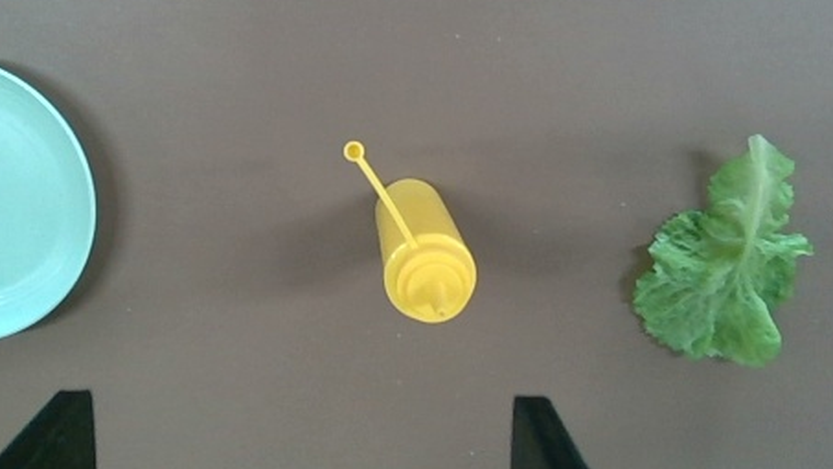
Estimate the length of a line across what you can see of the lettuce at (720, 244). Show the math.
Real size ≈ 10.2 cm
Edge pixels: (663, 226), (796, 269)
Apparent size = √((796 - 663)² + (269 - 226)²) = 140 px
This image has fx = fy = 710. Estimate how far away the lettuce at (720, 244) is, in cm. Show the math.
Distance from the camera = focal length · real size / apparent size = 710 · 10.2 / 140 = 51.7 cm
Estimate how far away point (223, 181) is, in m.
0.498
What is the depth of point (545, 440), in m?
0.127
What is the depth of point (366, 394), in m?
0.526
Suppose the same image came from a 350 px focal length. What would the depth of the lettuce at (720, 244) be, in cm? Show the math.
Distance from the camera = focal length · real size / apparent size = 350 · 10.2 / 140 = 25.5 cm
